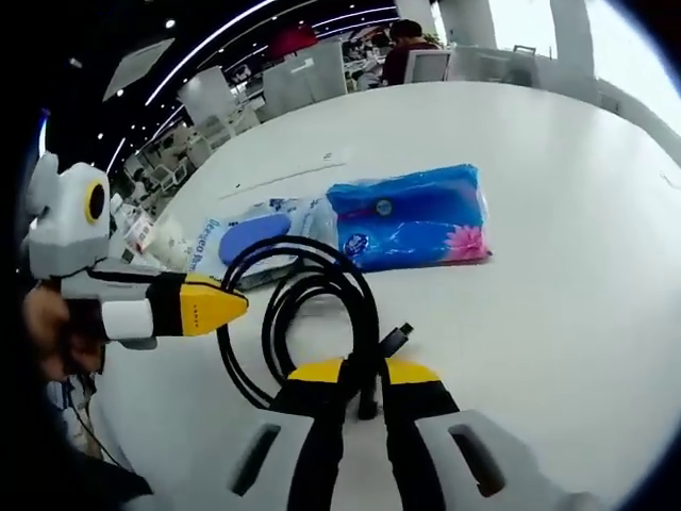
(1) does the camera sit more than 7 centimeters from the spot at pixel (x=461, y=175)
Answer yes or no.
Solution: yes
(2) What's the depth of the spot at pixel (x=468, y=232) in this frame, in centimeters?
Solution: 17.1 centimeters
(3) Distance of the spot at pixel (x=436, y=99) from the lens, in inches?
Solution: 17.9 inches
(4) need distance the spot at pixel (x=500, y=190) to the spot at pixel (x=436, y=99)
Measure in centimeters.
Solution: 42.2 centimeters
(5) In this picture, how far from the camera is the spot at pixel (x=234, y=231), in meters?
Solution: 0.274 meters
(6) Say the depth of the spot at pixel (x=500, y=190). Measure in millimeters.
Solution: 212 millimeters
